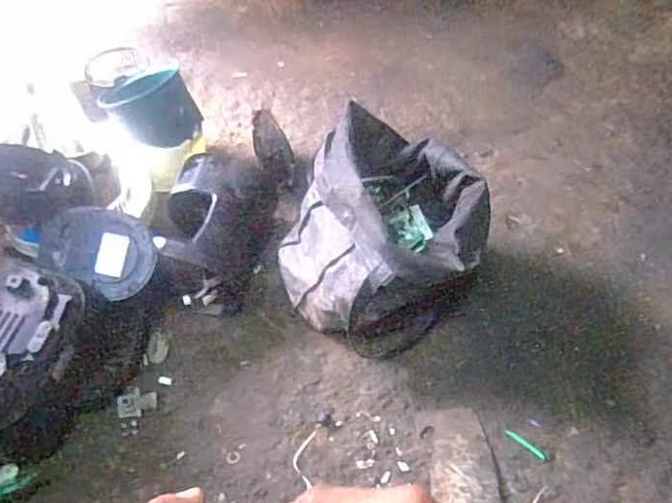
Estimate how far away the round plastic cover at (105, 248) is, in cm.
95.1
